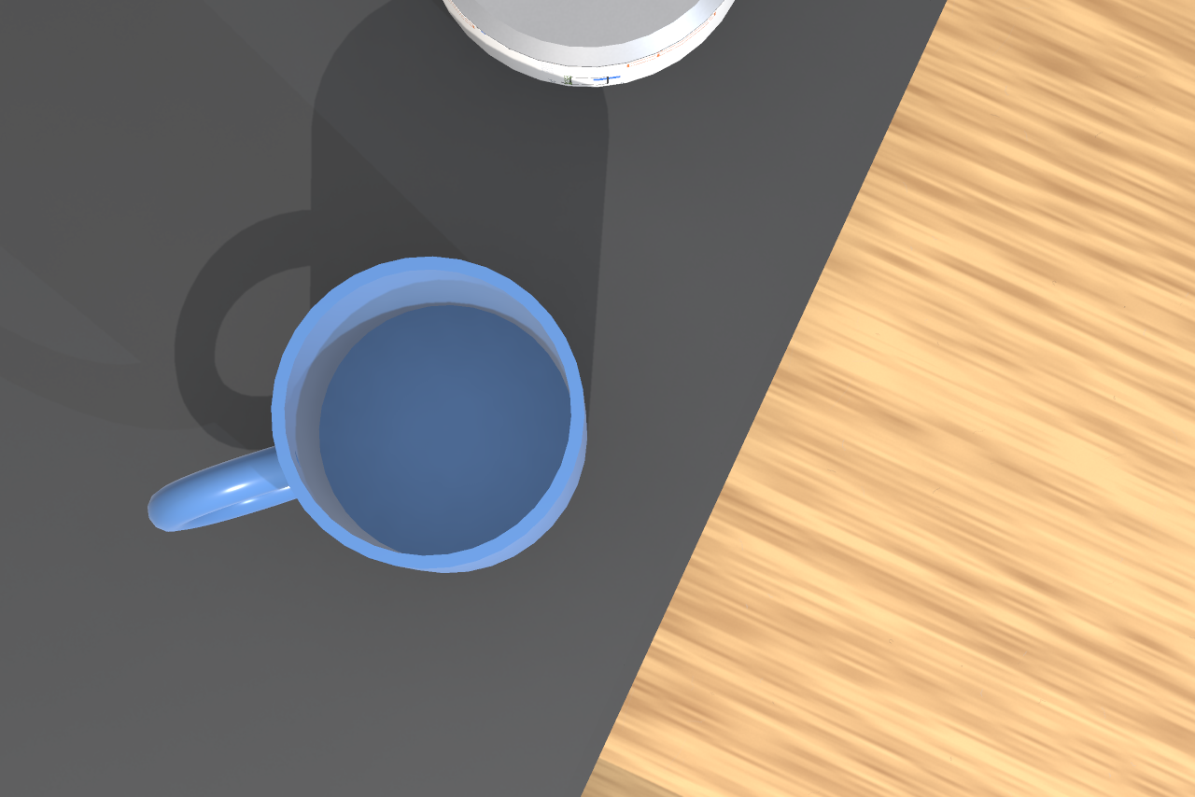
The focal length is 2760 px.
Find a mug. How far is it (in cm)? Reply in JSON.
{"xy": [413, 422], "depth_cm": 70.0}
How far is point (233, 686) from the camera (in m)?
0.699
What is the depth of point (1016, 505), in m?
1.139
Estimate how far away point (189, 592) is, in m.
0.701
